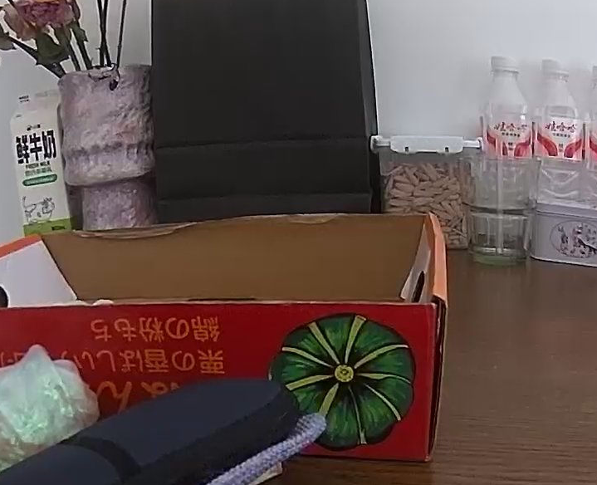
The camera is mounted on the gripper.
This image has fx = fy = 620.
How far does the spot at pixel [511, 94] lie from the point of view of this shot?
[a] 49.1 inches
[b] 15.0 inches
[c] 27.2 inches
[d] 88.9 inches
c
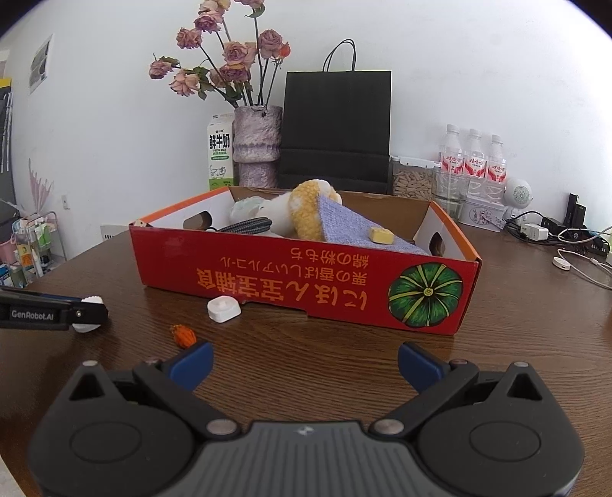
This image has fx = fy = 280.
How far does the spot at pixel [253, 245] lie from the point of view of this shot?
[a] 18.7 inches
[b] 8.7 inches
b
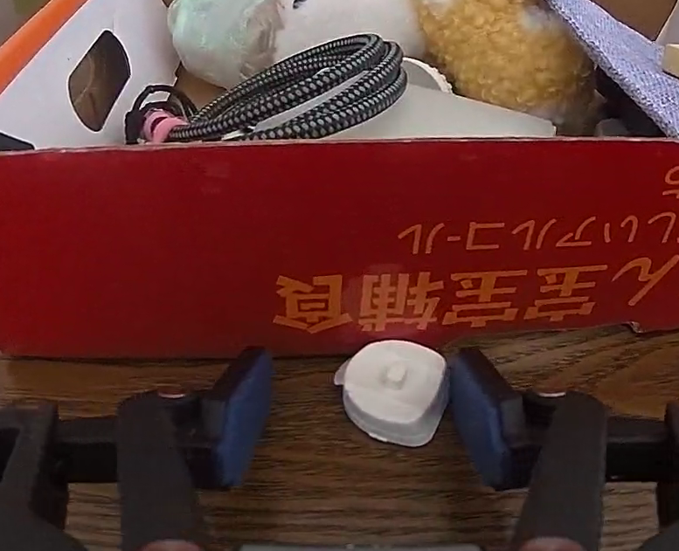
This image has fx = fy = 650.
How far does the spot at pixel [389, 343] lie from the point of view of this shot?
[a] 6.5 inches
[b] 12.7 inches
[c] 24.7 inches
a
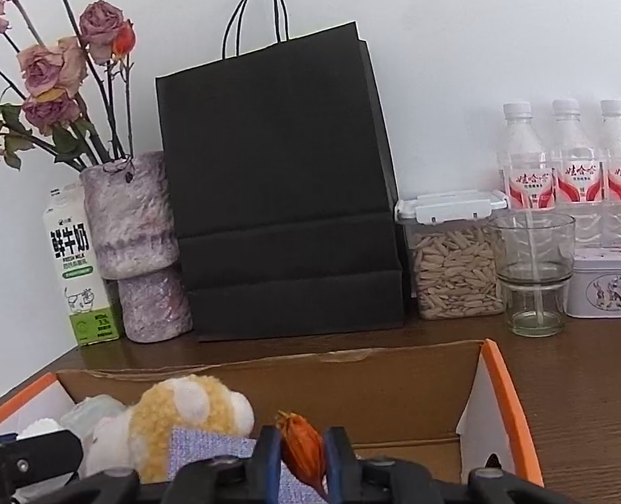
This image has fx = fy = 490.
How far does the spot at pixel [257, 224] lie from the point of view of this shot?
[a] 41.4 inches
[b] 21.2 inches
b
